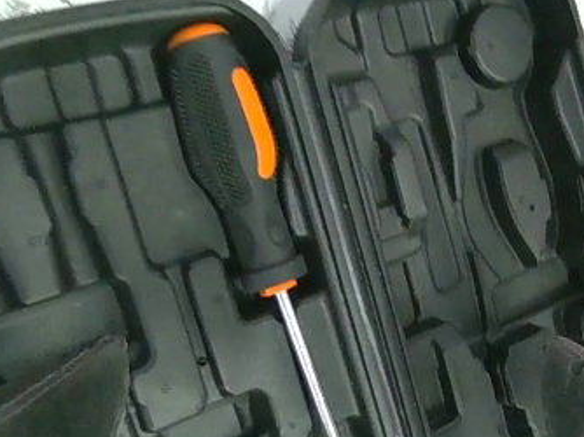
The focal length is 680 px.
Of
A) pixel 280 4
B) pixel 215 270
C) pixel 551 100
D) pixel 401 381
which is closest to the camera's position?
pixel 215 270

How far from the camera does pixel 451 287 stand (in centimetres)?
30.7

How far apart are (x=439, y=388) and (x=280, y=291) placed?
89mm

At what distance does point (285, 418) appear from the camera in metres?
0.253

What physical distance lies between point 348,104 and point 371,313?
0.273 feet

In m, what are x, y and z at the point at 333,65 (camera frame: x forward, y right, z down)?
(0.287, 0.018, -0.063)

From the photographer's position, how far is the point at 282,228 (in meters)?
0.248

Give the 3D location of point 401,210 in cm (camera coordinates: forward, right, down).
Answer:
(27.7, 4.5, -0.3)

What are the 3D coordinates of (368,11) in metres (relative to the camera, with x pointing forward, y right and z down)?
(0.294, 0.033, -0.088)

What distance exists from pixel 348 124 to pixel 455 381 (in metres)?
0.118

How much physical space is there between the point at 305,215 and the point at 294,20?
87mm

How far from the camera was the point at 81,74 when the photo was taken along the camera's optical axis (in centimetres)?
24.6

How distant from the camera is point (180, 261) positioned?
245 millimetres

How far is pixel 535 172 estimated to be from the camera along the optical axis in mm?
311

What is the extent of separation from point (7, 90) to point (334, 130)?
0.112m

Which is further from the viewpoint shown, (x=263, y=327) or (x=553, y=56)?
(x=553, y=56)

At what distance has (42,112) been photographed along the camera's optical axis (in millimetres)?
238

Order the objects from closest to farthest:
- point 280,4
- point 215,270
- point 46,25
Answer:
point 46,25 → point 215,270 → point 280,4

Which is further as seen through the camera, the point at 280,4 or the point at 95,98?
the point at 280,4

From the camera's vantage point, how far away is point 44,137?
22.8 cm

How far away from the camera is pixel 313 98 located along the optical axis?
25.7cm

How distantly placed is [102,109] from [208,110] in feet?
0.128

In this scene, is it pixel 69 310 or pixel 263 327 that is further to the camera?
pixel 263 327
